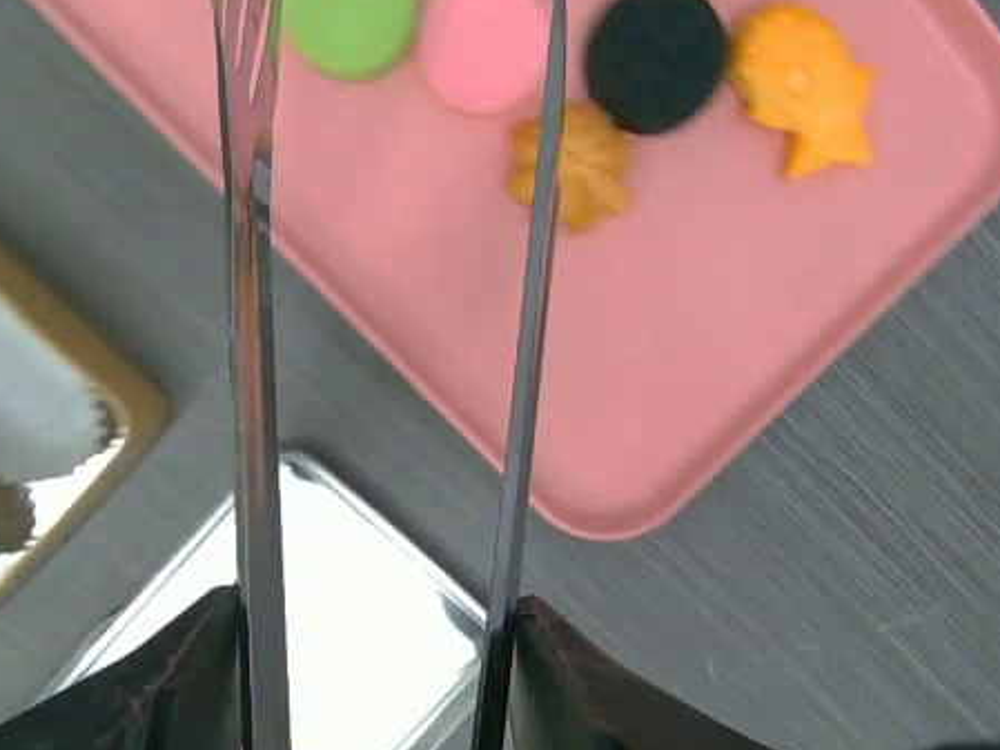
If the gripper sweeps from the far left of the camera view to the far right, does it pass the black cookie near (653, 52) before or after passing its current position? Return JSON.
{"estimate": "after"}

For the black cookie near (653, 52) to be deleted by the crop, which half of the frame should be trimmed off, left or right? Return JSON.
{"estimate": "right"}

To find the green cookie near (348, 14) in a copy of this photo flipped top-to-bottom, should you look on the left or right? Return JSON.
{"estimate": "left"}

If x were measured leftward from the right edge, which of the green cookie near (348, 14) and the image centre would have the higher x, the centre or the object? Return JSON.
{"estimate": "the object"}

